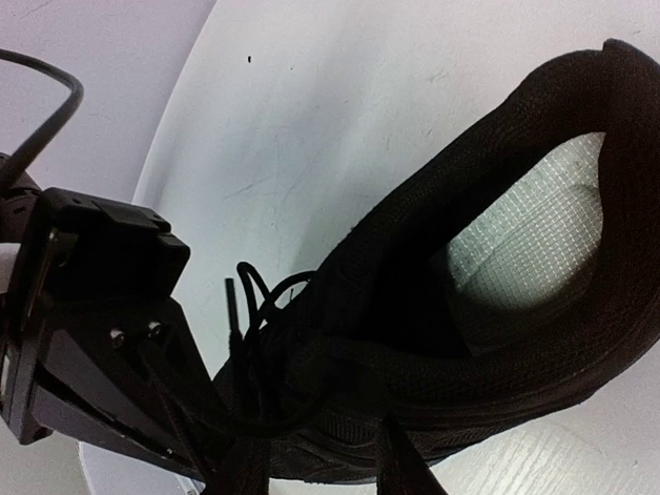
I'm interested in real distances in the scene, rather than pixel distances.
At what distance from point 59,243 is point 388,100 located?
8.19 inches

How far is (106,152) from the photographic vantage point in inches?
20.35

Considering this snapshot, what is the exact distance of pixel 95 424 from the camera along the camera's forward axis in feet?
0.289

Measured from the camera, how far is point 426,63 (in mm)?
212

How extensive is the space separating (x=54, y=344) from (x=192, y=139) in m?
0.392

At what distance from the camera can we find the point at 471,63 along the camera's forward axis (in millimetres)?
189

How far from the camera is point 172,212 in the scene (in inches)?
16.60

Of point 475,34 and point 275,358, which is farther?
point 475,34

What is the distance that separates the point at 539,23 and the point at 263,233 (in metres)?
0.250

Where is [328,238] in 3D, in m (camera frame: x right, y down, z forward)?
(-0.001, -0.006, 0.241)

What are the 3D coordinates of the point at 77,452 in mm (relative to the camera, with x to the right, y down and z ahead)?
(-614, 500, 633)

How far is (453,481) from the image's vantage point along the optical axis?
0.153 meters

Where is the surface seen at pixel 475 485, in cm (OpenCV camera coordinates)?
(7.4, 11.9, 14.5)

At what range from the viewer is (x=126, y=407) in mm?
89

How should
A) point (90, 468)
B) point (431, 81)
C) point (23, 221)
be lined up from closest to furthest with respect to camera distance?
point (23, 221) → point (431, 81) → point (90, 468)

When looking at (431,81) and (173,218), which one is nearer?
(431,81)

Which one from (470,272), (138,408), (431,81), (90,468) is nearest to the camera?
(138,408)

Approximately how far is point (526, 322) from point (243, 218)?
0.241m

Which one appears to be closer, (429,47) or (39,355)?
(39,355)

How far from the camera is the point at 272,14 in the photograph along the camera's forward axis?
364mm

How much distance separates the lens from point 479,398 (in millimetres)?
83

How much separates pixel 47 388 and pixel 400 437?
0.109m

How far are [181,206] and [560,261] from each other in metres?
0.392
